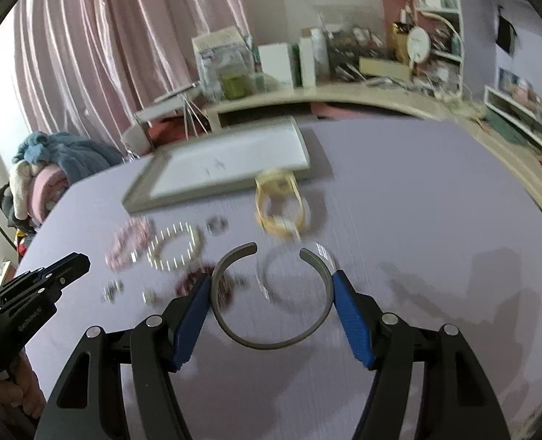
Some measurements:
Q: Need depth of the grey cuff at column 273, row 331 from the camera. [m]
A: 0.168 m.
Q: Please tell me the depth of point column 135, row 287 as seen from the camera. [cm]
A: 21.9 cm.
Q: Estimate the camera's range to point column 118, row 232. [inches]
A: 11.7 in.
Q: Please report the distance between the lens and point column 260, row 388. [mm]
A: 135 mm.
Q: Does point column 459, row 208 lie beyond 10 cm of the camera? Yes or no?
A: Yes.
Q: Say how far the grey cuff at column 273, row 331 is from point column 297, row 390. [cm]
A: 5.5 cm.
